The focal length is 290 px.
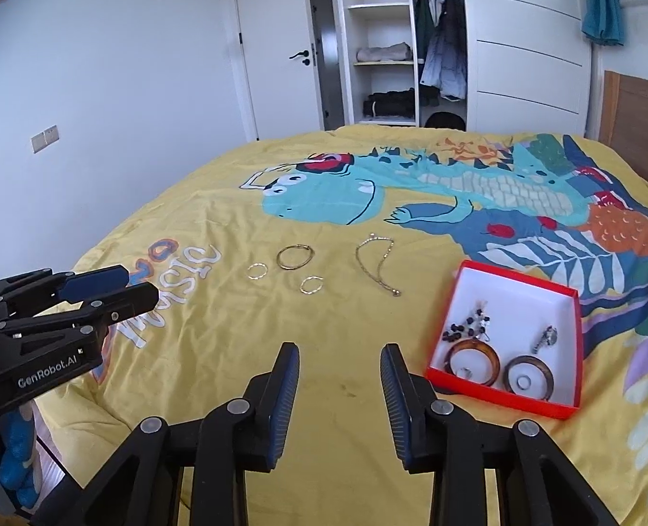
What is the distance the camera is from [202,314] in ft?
1.50

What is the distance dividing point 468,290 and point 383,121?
58.26 inches

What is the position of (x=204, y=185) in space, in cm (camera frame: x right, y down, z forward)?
(-42.6, -28.0, 96.8)

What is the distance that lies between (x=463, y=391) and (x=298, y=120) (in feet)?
6.93

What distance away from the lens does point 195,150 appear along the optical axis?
1947 millimetres

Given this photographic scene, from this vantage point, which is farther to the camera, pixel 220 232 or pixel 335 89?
pixel 335 89

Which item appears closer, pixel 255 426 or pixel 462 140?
pixel 255 426

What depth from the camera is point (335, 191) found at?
29.74 inches

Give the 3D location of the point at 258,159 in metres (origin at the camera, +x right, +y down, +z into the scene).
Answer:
(-0.265, -0.415, 1.110)

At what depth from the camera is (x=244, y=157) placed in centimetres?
116.9

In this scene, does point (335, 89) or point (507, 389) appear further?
point (335, 89)

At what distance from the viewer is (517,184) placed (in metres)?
0.68

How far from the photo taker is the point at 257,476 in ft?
0.82

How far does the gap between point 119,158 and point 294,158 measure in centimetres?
117.8

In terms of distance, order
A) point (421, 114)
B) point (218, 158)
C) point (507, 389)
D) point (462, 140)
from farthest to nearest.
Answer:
point (421, 114)
point (218, 158)
point (462, 140)
point (507, 389)

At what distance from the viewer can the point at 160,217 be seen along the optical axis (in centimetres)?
81.8

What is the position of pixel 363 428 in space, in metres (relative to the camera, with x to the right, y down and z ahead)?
(0.041, 0.181, 0.286)

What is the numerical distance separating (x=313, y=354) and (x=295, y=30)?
2.05 metres

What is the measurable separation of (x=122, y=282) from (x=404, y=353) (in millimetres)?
324

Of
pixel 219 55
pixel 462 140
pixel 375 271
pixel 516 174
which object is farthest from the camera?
pixel 219 55

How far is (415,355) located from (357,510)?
0.676 ft

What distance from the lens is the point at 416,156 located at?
897 millimetres

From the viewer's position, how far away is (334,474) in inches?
9.72
